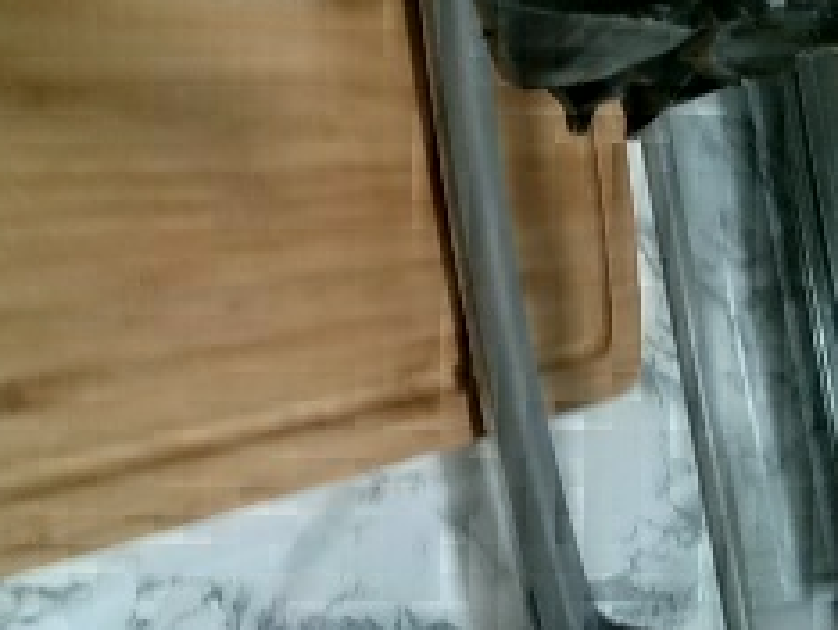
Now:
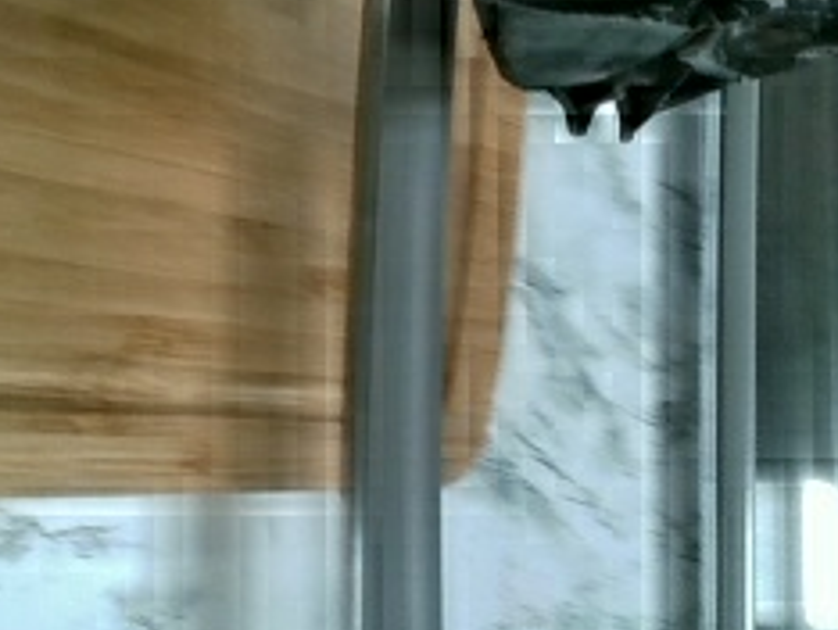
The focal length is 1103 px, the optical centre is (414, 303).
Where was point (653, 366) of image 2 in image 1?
[745, 264]
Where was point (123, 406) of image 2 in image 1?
[433, 394]
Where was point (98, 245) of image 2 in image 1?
[398, 296]
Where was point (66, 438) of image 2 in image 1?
[409, 422]
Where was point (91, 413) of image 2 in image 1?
[417, 403]
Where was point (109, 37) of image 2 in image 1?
[374, 158]
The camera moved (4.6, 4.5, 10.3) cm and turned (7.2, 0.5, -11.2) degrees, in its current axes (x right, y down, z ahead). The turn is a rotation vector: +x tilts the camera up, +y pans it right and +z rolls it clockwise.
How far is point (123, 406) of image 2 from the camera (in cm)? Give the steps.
In image 1: (433, 394)
Lens distortion: small
With the camera's turn undone = (433, 394) rotated by (-7.2, -0.5, 11.2) degrees = (392, 536)
Shift in x = 392 - 123 = 269 px
Pixels from centre = 392 - 414 = -22 px
Depth = (focal length * move right - pixels from centre * move ahead) / shift = (1103 * 4.6 - (-22) * 10.3) / 269 = (5073.8 - (-226.6)) / 269 = 5300.4 / 269 = 19.7 cm
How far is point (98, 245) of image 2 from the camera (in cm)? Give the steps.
In image 1: (398, 296)
Lens distortion: small
With the camera's turn undone = (398, 296) rotated by (-7.2, -0.5, 11.2) degrees = (376, 430)
Shift in x = 376 - 98 = 278 px
Pixels from centre = 376 - 414 = -38 px
Depth = (focal length * move right - pixels from centre * move ahead) / shift = (1103 * 4.6 - (-38) * 10.3) / 278 = (5073.8 - (-391.4)) / 278 = 5465.2 / 278 = 19.7 cm
